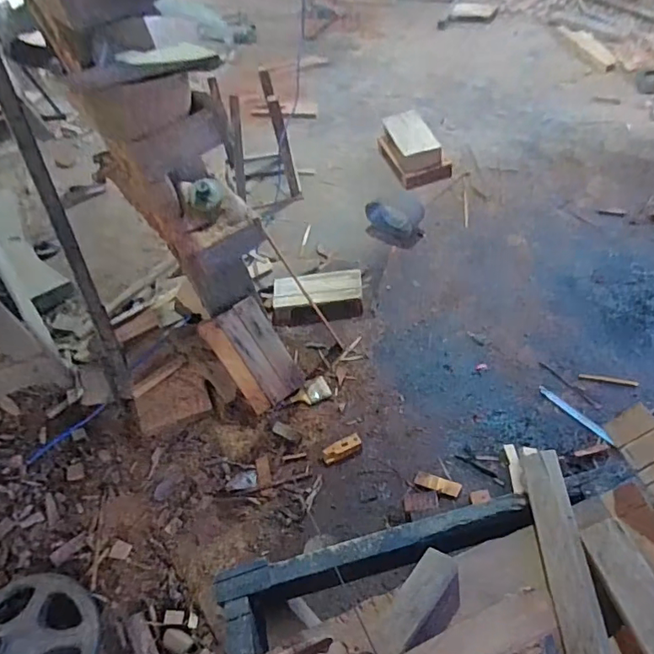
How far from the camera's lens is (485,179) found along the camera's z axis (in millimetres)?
2480

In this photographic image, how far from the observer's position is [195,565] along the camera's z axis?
1386 millimetres

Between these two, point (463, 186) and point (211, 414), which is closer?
point (211, 414)

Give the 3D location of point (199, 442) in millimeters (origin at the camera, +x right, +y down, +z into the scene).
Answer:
(-397, 372, 1651)

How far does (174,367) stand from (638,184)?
1.987m

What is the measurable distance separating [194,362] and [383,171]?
132.5cm

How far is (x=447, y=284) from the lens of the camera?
1983 mm

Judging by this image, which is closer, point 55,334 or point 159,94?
point 159,94

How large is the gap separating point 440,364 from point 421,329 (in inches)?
5.48

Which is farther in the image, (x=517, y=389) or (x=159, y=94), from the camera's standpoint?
(x=517, y=389)

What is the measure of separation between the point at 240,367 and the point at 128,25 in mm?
854

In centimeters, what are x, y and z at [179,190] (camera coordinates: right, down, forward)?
(-34.6, -30.9, 139.9)

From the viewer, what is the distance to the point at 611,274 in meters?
1.892

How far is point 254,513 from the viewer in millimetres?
1461

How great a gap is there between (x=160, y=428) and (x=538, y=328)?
130.1 cm

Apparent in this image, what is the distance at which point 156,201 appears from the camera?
140.1cm

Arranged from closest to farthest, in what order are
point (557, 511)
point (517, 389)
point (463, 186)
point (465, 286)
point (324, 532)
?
1. point (557, 511)
2. point (324, 532)
3. point (517, 389)
4. point (465, 286)
5. point (463, 186)

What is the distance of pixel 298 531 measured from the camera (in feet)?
4.596

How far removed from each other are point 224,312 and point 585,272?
4.251 feet

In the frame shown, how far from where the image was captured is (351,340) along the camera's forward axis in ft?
6.161

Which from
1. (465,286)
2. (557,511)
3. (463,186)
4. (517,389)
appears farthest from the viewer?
(463,186)

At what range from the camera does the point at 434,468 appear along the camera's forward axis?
4.855 feet

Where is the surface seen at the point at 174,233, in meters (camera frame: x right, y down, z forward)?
(-0.368, -0.210, 1.409)
